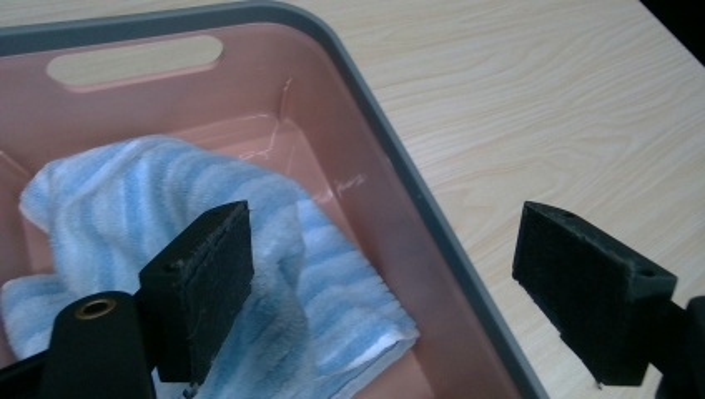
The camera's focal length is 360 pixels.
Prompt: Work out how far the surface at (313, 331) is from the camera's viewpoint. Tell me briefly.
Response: It's about 163mm away.

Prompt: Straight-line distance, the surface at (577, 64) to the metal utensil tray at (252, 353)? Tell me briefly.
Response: There isn't a metal utensil tray in this view.

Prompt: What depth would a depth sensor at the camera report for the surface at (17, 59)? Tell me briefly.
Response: 163mm from the camera.

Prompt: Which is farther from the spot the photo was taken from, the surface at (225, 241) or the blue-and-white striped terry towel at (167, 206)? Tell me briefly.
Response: I think the blue-and-white striped terry towel at (167, 206).

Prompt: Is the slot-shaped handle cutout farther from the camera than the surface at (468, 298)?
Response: yes

